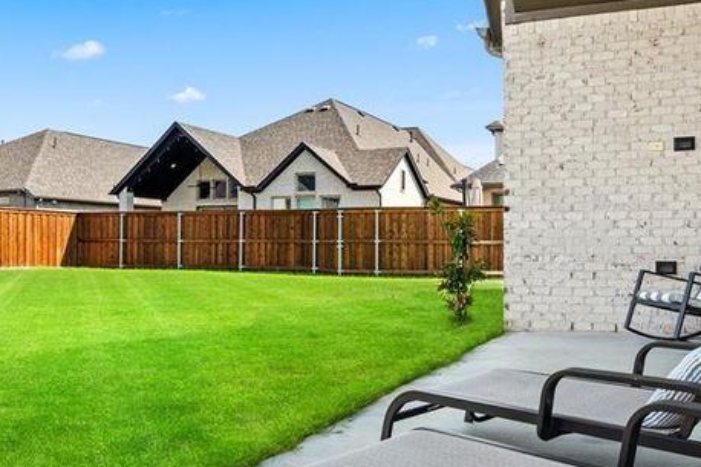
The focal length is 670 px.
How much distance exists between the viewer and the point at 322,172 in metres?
24.3

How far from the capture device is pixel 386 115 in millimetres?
31340

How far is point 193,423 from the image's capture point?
351 cm

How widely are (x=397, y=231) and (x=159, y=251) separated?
313 inches

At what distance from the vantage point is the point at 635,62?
6596 millimetres

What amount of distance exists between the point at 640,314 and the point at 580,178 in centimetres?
156

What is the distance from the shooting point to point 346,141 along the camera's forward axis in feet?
86.4

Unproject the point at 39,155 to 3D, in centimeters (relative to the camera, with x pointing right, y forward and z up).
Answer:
(-1247, 2922, 317)

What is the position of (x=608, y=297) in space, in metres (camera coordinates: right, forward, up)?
(2.71, 6.69, -0.67)

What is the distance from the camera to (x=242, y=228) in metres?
19.5

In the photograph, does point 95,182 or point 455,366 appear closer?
point 455,366

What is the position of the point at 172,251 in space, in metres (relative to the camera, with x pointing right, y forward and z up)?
(-5.18, 20.75, -0.55)

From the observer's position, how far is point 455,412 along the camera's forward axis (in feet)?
12.2

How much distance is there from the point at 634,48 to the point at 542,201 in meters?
1.84

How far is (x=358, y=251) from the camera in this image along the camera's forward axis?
1751 cm

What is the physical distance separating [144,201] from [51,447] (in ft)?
86.1

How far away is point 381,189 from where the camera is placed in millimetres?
23885

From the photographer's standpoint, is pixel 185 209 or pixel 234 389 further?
pixel 185 209

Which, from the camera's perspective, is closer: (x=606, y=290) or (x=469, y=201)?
(x=606, y=290)

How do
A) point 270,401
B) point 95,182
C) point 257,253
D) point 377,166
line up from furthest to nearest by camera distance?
point 95,182 → point 377,166 → point 257,253 → point 270,401

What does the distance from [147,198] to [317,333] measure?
22.2 metres

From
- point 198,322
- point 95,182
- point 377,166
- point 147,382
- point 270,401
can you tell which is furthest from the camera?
point 95,182

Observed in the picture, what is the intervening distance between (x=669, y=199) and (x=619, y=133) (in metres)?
0.86
